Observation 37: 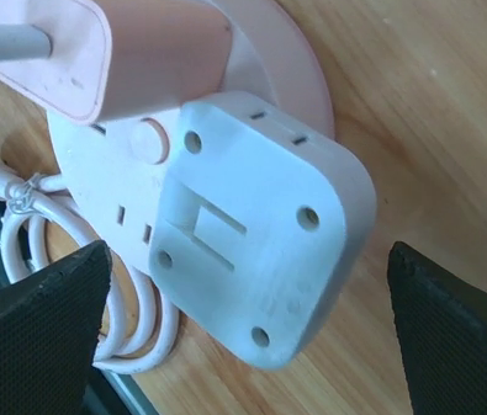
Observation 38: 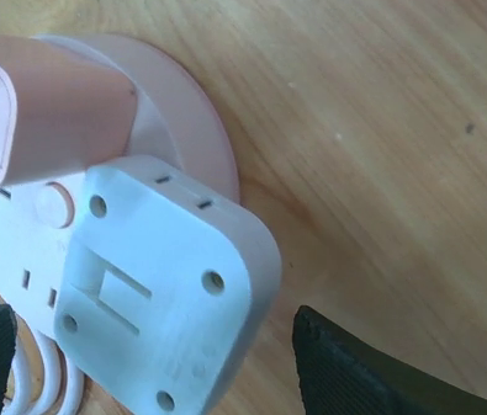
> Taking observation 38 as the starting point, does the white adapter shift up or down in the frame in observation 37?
up
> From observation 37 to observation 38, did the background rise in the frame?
no
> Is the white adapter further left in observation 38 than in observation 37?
yes
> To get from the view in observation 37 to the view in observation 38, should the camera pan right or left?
right
